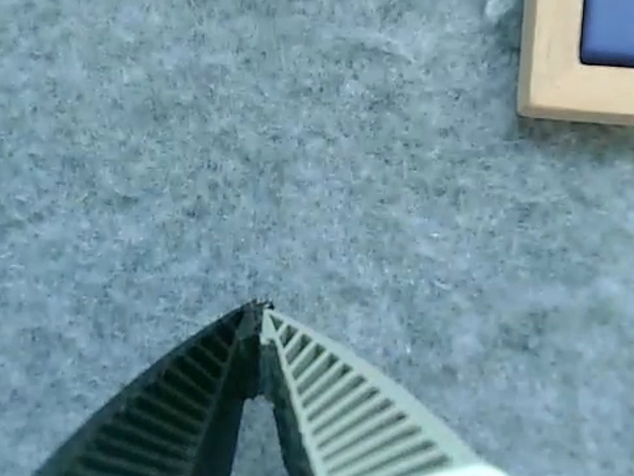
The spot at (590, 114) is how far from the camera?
0.126 m
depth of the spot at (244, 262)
0.132 m
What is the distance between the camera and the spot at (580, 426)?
0.130 m
